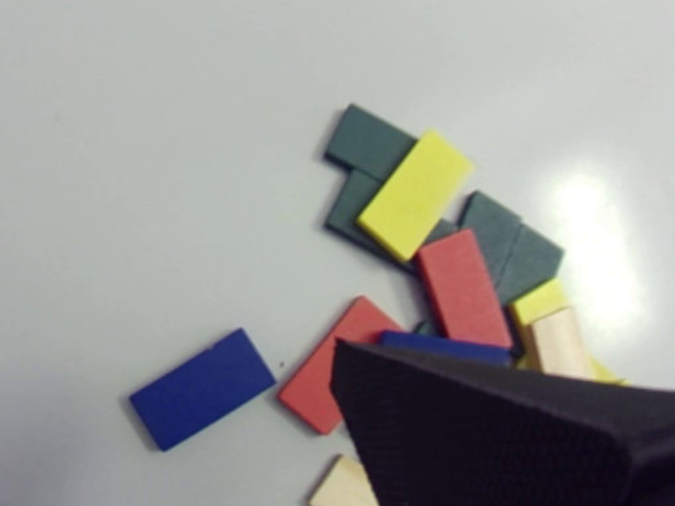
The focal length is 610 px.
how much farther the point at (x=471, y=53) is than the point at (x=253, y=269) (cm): 3.0
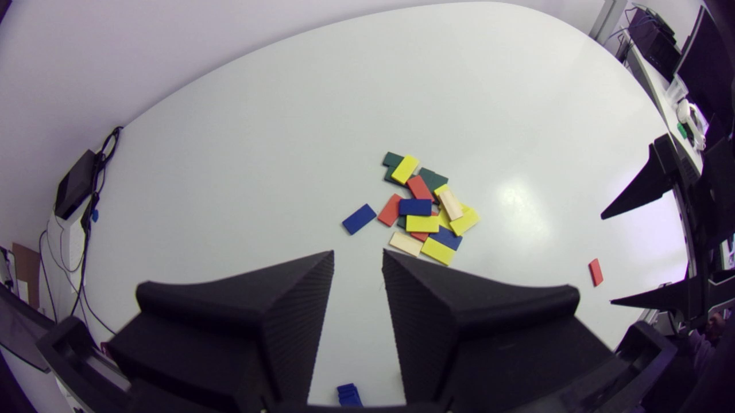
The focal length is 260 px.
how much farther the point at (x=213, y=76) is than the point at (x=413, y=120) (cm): 10.8
